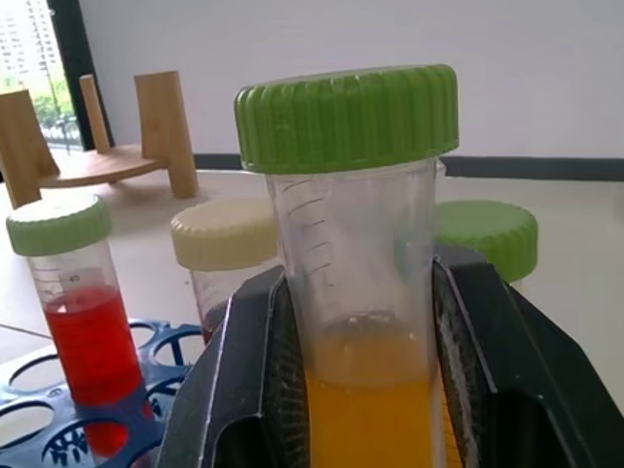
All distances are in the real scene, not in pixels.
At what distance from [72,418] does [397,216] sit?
16.7 cm

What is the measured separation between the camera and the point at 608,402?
2.55 inches

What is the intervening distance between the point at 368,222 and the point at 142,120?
1.960ft

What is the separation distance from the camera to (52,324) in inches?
8.05

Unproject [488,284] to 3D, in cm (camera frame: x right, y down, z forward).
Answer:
(2.6, 0.7, 8.3)

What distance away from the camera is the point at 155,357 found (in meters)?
0.245

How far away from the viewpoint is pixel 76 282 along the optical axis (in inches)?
7.82

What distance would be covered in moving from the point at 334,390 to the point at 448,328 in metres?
0.024

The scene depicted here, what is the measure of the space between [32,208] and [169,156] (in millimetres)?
454

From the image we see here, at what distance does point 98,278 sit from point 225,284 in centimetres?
6.4

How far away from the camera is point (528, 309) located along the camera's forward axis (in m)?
0.078

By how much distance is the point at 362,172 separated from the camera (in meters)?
0.081

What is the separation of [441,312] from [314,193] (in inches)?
1.09

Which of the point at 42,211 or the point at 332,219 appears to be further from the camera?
the point at 42,211

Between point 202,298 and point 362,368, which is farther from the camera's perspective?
point 202,298

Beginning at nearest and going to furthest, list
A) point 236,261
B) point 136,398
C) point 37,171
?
point 236,261, point 136,398, point 37,171

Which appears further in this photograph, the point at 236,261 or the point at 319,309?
the point at 236,261

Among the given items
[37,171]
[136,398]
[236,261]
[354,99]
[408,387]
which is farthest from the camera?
[37,171]

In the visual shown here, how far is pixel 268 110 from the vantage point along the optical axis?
79 mm

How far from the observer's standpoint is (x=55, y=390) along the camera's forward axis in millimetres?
222

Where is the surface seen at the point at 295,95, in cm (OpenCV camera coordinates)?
(-0.2, -1.9, 7.7)

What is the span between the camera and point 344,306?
3.54 inches

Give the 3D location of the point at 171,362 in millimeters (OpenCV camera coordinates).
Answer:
(-64, 59, 254)
